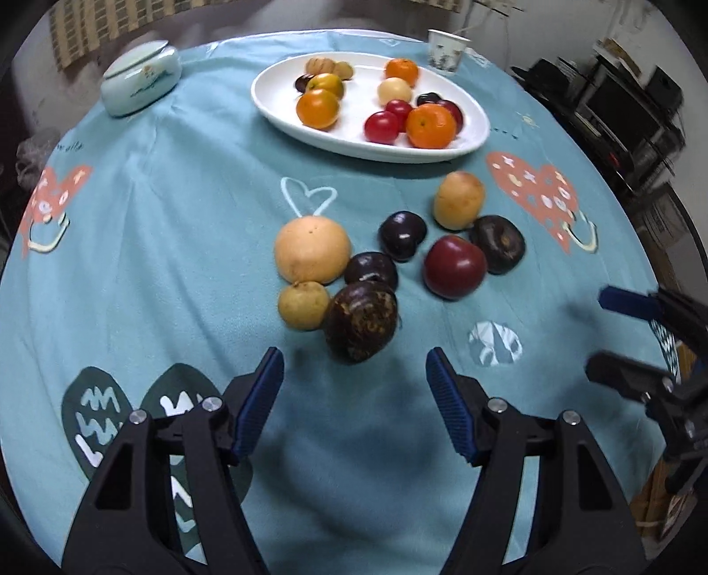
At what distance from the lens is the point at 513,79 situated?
404 millimetres

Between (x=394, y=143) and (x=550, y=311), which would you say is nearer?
(x=550, y=311)

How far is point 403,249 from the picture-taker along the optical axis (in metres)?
0.166

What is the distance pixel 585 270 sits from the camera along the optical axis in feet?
0.683

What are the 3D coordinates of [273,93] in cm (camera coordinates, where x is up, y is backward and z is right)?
(19.8, -23.0, -8.6)

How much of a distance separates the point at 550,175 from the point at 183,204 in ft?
1.312

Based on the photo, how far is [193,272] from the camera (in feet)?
0.501

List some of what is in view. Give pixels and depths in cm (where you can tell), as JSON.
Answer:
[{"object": "white oval plate", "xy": [275, 106]}, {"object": "teal printed cloth", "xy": [177, 243], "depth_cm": 15.9}, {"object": "tan fruit", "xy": [458, 200], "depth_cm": 16.9}, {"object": "dark round fruit", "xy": [498, 243], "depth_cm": 17.3}, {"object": "speckled dark fruit", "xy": [361, 321], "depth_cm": 12.6}, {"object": "pale lidded ceramic jar", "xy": [140, 78]}]

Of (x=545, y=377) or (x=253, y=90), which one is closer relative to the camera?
(x=545, y=377)

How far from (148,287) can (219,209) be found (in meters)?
0.075

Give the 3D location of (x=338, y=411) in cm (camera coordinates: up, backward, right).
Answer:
(-6.9, -13.2, -0.8)

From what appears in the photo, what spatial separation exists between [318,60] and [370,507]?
1.298 feet

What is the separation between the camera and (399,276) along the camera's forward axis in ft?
0.566

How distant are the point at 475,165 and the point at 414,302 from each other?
0.561ft

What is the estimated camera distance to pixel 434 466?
122 mm

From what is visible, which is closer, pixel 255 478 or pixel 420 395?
pixel 255 478

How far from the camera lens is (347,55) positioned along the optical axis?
279mm

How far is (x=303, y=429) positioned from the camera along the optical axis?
125 mm
